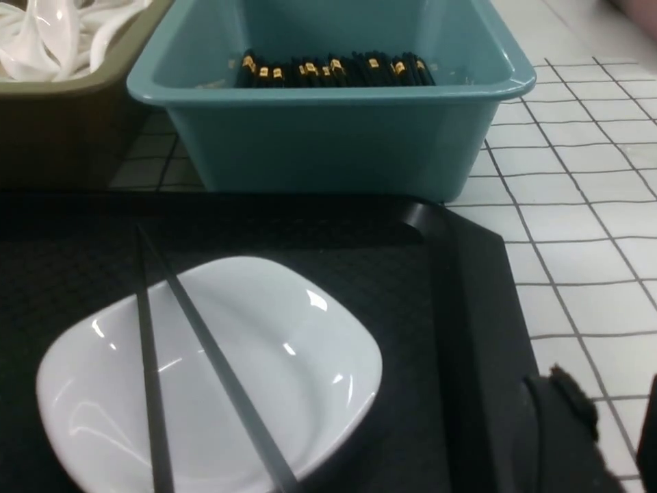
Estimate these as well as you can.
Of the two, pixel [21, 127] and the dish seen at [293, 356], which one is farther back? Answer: Probably pixel [21, 127].
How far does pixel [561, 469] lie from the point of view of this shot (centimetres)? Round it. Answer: I'd say 8 cm.
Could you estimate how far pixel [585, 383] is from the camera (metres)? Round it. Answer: I'd estimate 0.28 m.
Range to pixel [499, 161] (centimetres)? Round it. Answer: About 45 cm.
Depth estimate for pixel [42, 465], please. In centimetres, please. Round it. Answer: 27 cm, roughly.
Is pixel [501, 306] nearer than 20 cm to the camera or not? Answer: no
